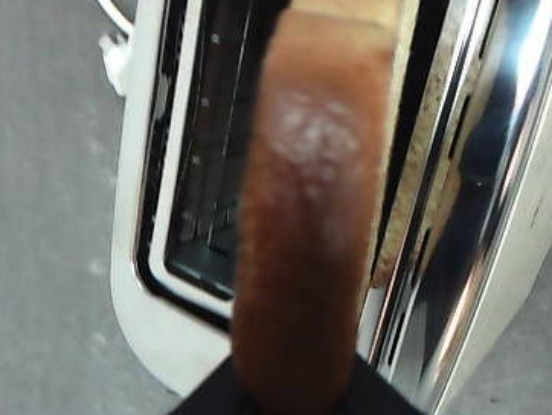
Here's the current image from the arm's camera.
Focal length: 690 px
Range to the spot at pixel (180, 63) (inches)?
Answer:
The depth is 10.4 inches.
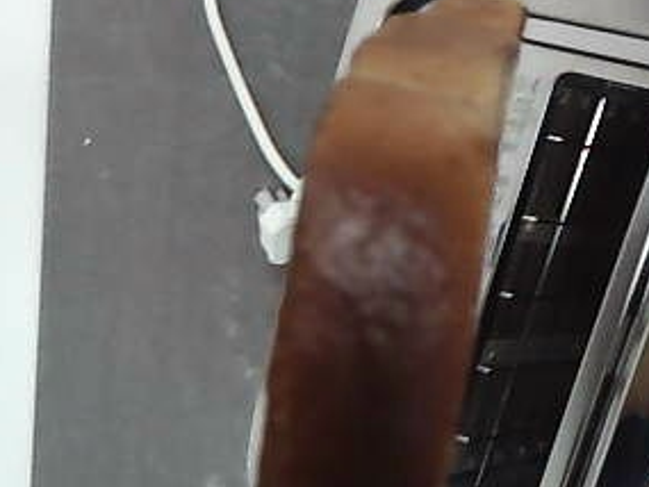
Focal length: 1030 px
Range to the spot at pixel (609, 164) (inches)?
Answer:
The depth is 12.1 inches.
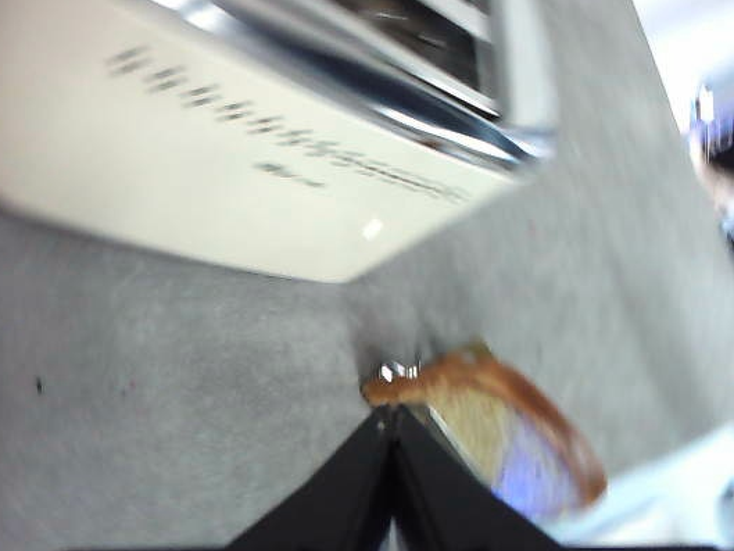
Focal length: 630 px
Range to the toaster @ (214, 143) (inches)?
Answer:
The depth is 10.0 inches.
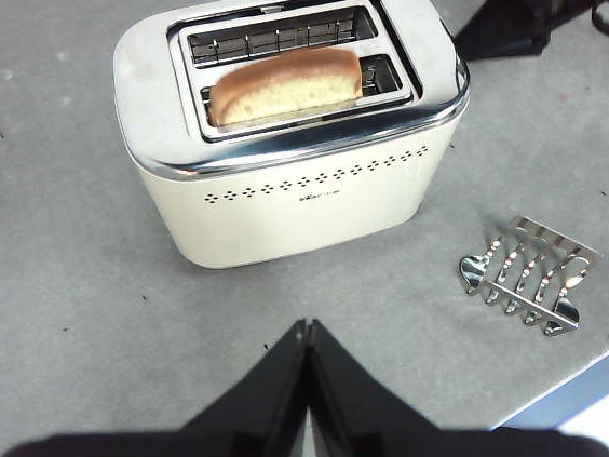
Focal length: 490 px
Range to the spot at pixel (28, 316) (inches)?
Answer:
The depth is 17.8 inches.
